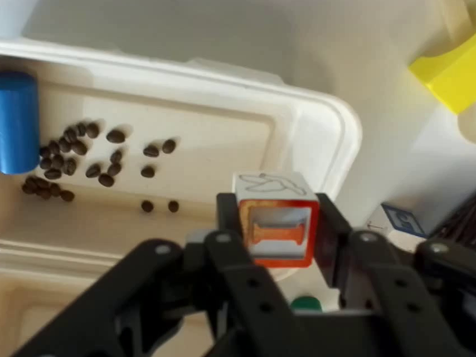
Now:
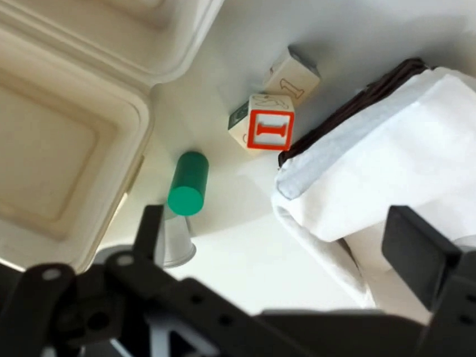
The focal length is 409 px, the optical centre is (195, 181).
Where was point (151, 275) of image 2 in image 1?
on the gripper
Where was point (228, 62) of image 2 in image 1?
hidden
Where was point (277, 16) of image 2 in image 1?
[362, 186]
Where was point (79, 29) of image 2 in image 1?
hidden
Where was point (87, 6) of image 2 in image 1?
[183, 228]
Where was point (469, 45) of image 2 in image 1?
out of view
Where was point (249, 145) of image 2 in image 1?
hidden
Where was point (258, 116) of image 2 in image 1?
hidden
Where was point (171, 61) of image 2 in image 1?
hidden
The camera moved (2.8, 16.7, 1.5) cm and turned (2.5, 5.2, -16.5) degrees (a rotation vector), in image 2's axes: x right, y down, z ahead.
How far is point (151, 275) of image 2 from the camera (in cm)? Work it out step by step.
In image 1: it moves with the camera, so can't triangulate
Depth by eye ≈ 10.8 cm
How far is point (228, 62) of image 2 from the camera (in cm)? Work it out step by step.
In image 1: hidden, so can't triangulate
Depth by eye ≈ 31.6 cm
